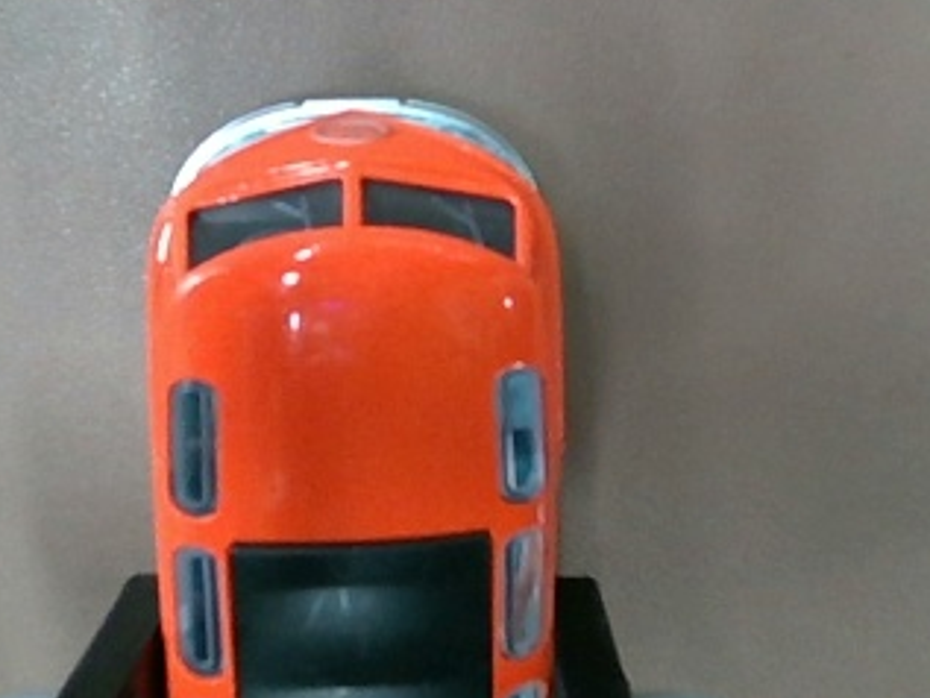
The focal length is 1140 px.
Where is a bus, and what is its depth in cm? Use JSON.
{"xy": [353, 250], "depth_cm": 11.9}
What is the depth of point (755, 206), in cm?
16.6
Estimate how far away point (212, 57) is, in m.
0.161
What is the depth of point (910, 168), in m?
0.167
